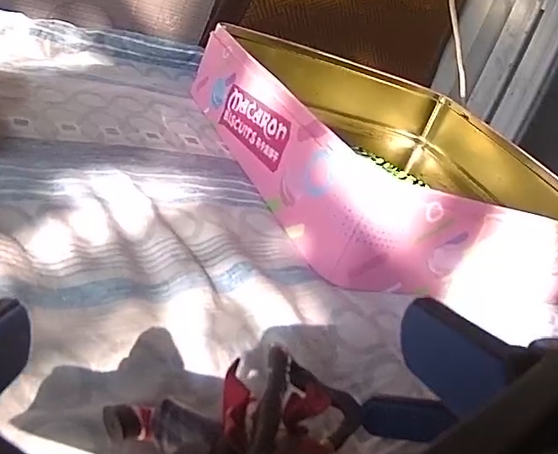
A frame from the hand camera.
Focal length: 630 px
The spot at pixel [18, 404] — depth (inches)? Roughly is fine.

7

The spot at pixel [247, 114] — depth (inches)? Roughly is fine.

18

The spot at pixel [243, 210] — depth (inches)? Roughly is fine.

16

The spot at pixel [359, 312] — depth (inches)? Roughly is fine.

13

